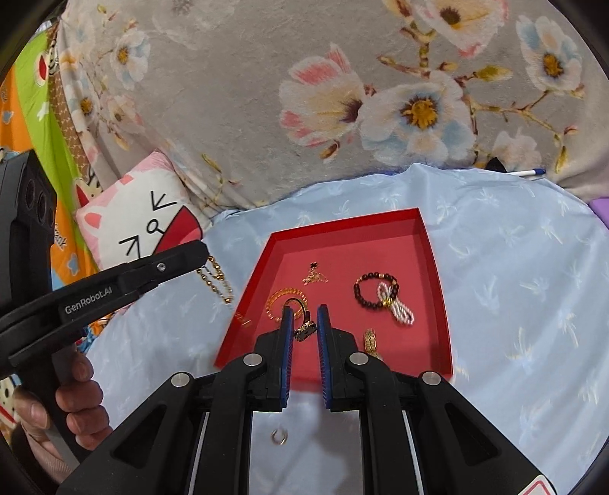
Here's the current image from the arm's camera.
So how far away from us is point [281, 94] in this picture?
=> 35.1 cm
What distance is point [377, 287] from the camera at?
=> 29.4 cm
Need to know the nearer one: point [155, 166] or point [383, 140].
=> point [383, 140]
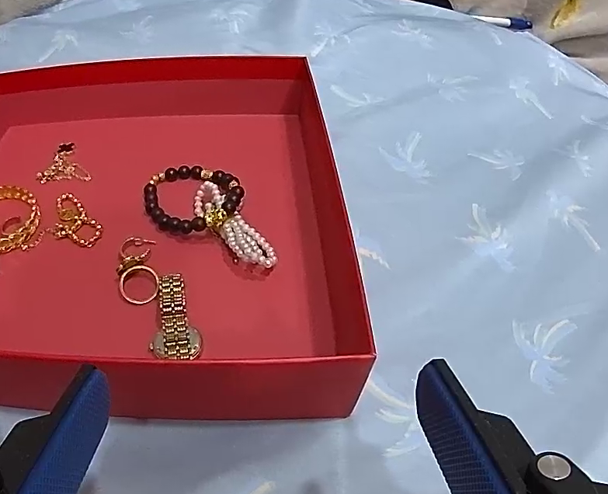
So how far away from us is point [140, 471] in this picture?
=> 16.6 cm
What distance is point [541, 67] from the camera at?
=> 43.9 cm
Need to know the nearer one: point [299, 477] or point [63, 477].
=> point [63, 477]
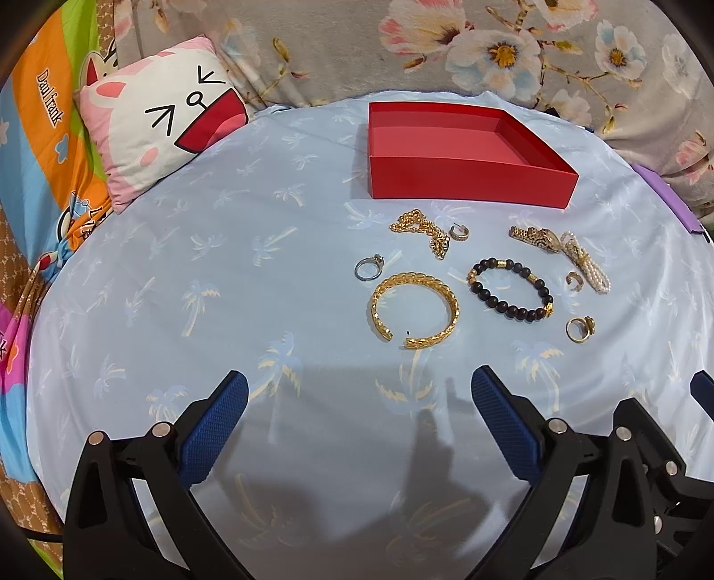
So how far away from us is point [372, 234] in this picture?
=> 23.6 cm
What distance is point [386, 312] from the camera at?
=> 18.4 cm
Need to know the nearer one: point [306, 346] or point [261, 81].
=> point [306, 346]
